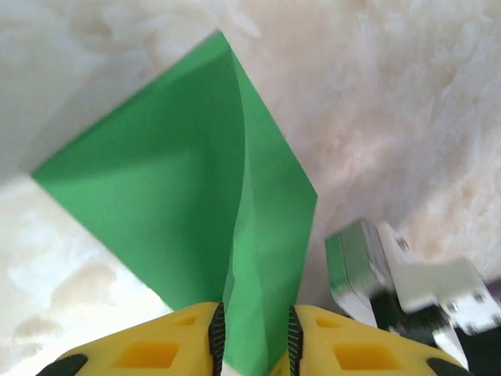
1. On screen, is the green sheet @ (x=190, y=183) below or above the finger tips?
above
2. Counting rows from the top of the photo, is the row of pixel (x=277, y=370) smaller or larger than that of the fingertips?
larger
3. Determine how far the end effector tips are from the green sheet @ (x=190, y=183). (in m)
0.084 meters
